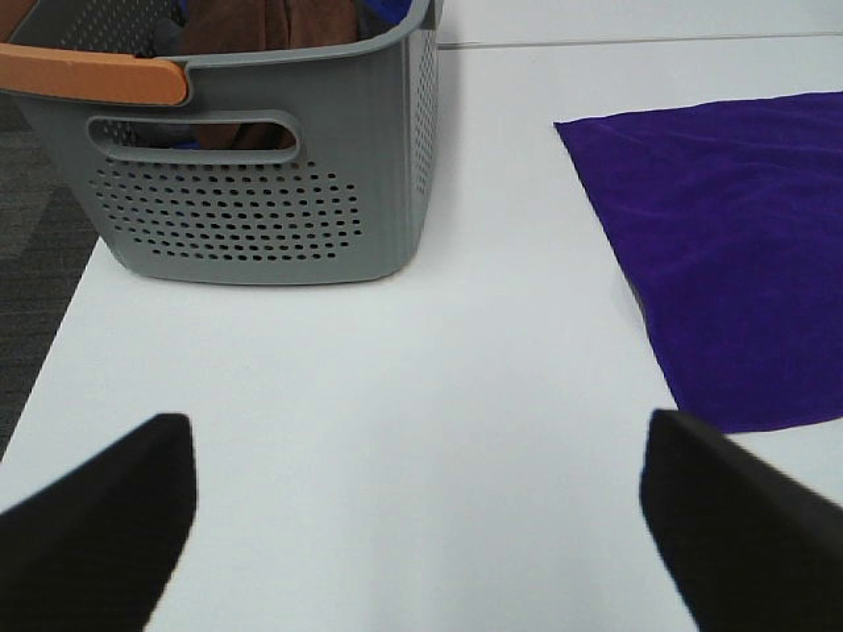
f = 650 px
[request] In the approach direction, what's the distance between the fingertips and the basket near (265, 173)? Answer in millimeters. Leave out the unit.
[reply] 285
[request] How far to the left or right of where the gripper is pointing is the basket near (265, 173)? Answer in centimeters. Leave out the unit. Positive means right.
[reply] -8.7
